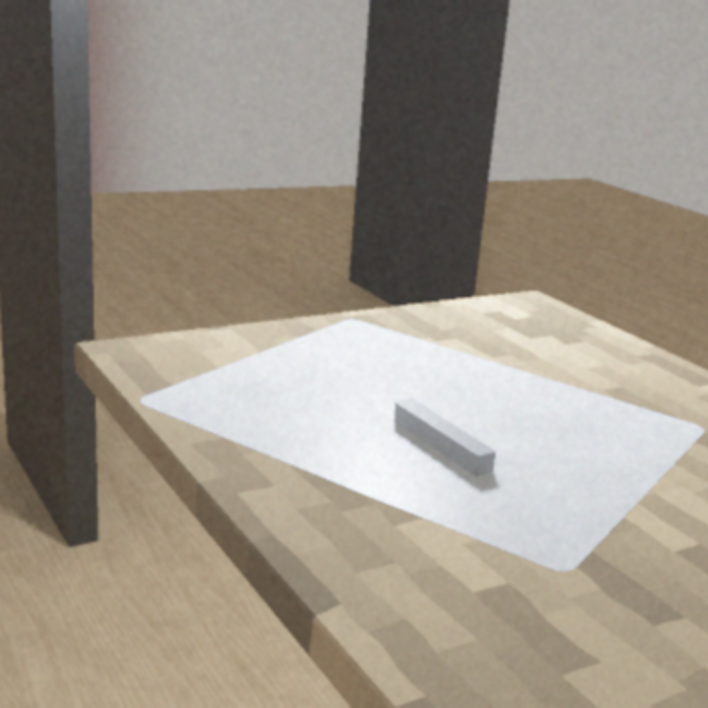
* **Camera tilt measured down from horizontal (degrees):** 21°
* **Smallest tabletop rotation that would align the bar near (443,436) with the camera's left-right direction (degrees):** 57°
